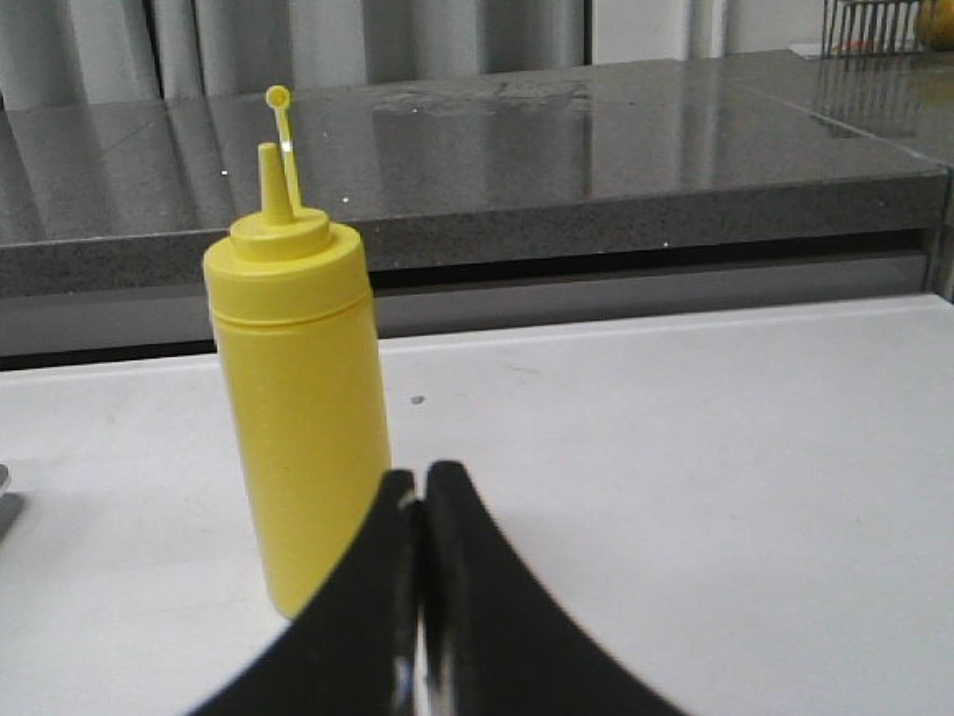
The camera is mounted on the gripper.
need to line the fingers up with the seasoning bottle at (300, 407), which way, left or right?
Left.

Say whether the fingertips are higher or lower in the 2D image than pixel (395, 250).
Lower.

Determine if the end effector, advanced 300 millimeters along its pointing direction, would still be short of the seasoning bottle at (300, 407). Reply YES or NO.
NO.

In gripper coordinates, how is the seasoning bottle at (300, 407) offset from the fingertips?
Left 50 millimeters / down 71 millimeters / forward 172 millimeters.

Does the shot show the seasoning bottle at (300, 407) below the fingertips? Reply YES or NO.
NO.

